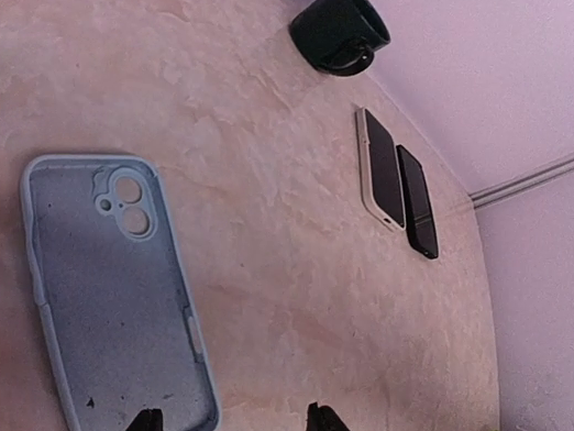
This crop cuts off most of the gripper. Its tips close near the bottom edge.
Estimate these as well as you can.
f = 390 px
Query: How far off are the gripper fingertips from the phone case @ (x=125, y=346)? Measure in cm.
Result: 9.6
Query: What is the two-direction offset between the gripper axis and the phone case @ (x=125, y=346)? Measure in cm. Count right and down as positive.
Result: (-5.1, 3.9)
